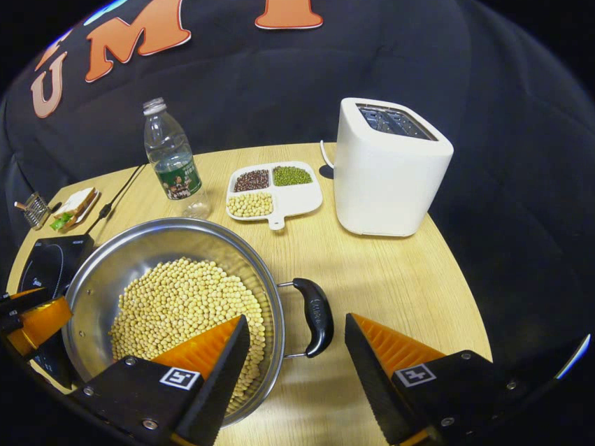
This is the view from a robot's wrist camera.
<question>Which is nearer to the camera, would you say: pixel [335, 119] or the pot at [173, 303]?</question>
<answer>the pot at [173, 303]</answer>
<question>Tell me how far into the scene the counter at [390, 282] sits, measured from the camera. A rough figure will do.</question>
<answer>25 centimetres</answer>
<question>Which is further into the scene, the divided dish at [275, 191] or the bottle at [170, 156]?</question>
<answer>the divided dish</answer>
<question>Is pixel [459, 308] farther from the camera than pixel [325, 184], or is it the other way around?</question>
<answer>pixel [325, 184]</answer>
<question>How much greater is the camera distance to pixel [140, 126] than to pixel [367, 338]? A rough figure will do.</question>
<answer>36 centimetres</answer>
<question>I need to know: is pixel [280, 327] nearer the camera than pixel [126, 170] is? Write 1 for yes and 0 for no.</question>
<answer>1</answer>
